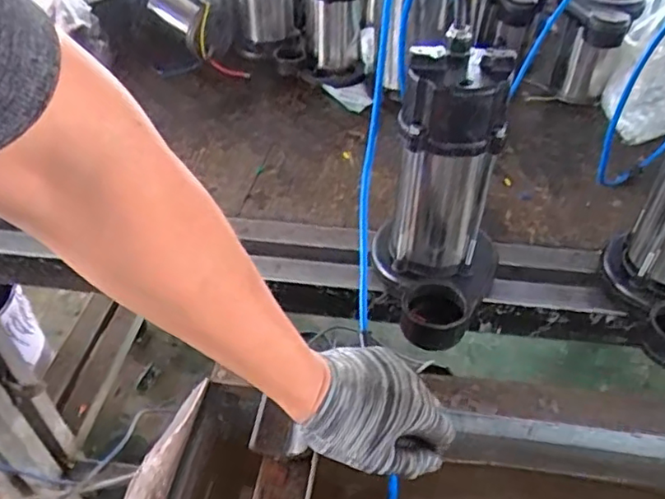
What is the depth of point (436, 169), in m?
0.49
